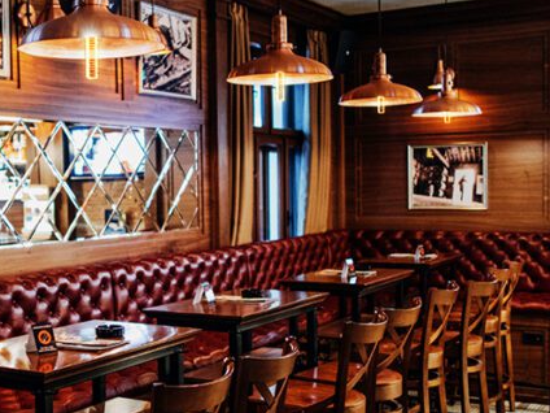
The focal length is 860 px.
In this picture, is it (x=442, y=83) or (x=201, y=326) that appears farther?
(x=442, y=83)

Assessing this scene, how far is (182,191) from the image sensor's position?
6.43m

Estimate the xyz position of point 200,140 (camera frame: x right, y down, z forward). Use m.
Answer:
(-0.58, -0.50, 6.59)

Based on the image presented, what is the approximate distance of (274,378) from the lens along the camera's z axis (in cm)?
286

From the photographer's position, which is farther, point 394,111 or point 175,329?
point 394,111

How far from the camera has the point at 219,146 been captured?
6.68 m

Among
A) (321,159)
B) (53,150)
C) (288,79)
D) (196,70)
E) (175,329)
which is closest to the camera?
(175,329)

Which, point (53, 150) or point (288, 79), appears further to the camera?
point (53, 150)

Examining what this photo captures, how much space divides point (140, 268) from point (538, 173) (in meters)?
3.97

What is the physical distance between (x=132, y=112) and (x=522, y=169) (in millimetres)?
3747

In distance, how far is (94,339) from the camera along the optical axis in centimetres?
339

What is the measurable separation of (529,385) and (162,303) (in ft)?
9.88

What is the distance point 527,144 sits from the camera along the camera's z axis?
26.0 ft

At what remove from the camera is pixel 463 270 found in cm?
796

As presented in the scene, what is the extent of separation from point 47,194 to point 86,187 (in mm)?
379

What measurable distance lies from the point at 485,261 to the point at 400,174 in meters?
1.17

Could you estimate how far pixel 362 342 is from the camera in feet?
11.4

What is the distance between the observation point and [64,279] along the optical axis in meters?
4.84

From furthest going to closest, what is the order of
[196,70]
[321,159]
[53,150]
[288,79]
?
[321,159], [196,70], [53,150], [288,79]

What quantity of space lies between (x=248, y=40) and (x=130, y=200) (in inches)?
73.7

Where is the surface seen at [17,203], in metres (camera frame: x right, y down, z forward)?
(-1.52, -0.02, 4.94)

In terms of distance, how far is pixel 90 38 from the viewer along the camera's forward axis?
3145 mm

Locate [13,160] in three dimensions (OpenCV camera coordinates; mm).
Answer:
(-1529, -275, 4900)
